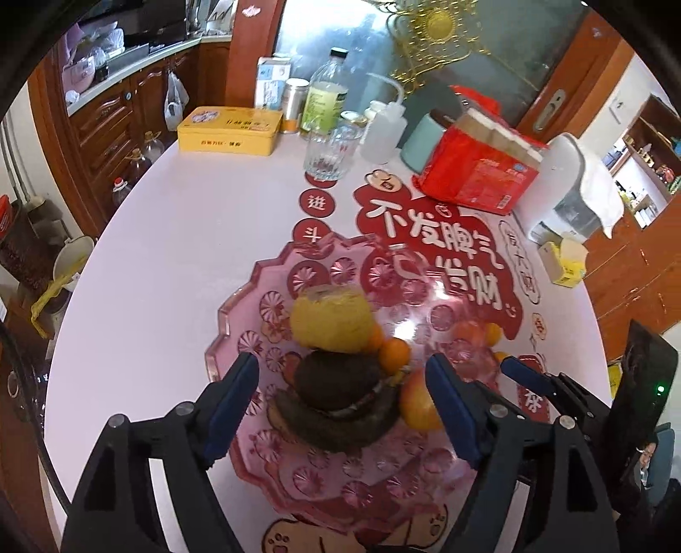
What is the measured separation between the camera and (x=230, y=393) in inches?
3.32

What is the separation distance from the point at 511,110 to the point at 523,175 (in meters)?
0.20

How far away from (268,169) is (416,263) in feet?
0.94

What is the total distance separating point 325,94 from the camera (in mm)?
372

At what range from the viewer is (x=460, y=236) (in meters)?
0.44

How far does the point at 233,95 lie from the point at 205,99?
1514 mm

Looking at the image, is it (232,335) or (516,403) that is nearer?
(232,335)

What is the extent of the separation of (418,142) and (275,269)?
42.1 centimetres

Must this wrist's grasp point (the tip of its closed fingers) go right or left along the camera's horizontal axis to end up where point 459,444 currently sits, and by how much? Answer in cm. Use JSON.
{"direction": "right", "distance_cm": 4.2}

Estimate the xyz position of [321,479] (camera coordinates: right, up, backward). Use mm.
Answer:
(-14, -157, -175)

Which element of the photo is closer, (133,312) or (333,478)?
(333,478)

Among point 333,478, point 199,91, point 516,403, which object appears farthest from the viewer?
point 199,91

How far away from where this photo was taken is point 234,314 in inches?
7.91

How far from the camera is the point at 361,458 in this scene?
0.21 metres

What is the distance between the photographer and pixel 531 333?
0.38 meters

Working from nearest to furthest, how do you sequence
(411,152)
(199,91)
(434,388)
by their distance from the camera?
(434,388) < (411,152) < (199,91)

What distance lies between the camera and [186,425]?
0.07m

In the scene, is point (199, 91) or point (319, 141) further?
point (199, 91)

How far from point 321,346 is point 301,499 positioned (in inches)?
4.98

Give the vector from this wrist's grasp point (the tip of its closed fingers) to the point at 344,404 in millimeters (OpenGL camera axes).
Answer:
(5, -65, -81)

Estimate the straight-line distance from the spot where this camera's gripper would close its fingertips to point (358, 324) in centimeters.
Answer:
8.0

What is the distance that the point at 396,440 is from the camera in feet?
0.75

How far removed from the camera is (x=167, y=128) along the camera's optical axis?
1109 mm

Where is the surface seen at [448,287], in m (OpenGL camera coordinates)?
(0.122, 0.001, -0.275)

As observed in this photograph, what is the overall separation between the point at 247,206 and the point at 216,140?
6.52 inches

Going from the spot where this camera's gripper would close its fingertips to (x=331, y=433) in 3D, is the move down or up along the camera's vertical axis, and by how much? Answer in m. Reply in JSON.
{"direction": "down", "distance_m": 0.085}

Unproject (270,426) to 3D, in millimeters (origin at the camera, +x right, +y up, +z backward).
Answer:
(-56, -113, -190)
